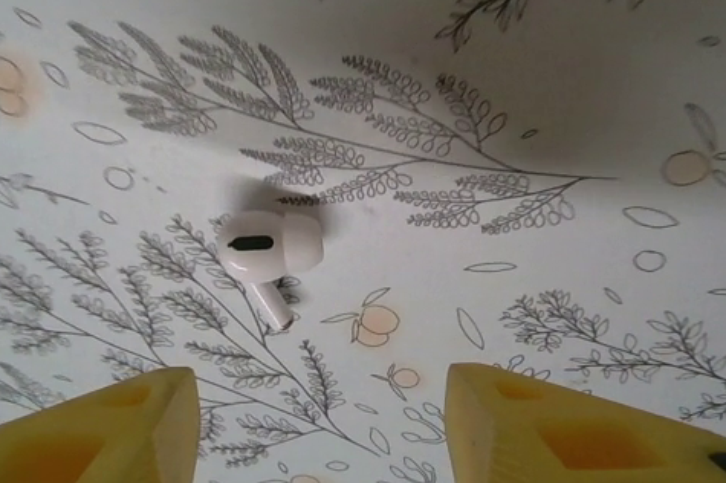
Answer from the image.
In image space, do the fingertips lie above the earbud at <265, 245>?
No.

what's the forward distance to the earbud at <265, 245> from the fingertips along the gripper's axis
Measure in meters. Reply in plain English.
Roughly 0.035m.

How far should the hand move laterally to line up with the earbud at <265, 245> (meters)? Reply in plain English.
0.011m to the left to line up with the earbud at <265, 245>.

